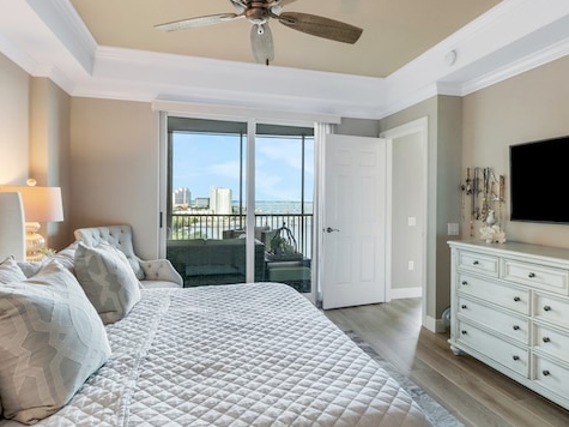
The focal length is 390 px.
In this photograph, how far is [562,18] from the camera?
7.64 ft

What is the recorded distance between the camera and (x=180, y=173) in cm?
465

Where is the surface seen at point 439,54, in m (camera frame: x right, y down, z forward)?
(1.46, -1.49, 3.53)

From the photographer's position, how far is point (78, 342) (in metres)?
1.44

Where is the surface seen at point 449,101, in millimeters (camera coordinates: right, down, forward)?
(1687, -1139, 3812)

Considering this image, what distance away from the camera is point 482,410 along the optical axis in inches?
92.0

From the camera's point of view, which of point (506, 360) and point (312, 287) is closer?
point (506, 360)

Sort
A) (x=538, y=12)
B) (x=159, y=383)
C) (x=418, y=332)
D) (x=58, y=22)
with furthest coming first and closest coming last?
(x=418, y=332), (x=58, y=22), (x=538, y=12), (x=159, y=383)

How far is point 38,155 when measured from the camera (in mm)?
3613

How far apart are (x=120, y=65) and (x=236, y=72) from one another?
3.76ft

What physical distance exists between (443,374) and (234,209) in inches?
114

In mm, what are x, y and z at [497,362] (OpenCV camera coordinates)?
(1587, 1109, 2757)

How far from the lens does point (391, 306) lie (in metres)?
4.80

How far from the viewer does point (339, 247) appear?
4.77m

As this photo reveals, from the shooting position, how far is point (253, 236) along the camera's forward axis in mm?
4764

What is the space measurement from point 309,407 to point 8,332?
0.96 metres

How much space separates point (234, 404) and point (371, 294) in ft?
12.7

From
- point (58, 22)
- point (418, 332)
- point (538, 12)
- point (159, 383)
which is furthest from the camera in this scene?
point (418, 332)

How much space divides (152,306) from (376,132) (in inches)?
145

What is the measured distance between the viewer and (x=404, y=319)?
168 inches

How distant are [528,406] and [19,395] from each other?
8.86ft

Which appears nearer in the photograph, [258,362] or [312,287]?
[258,362]

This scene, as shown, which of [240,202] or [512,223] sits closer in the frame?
[512,223]
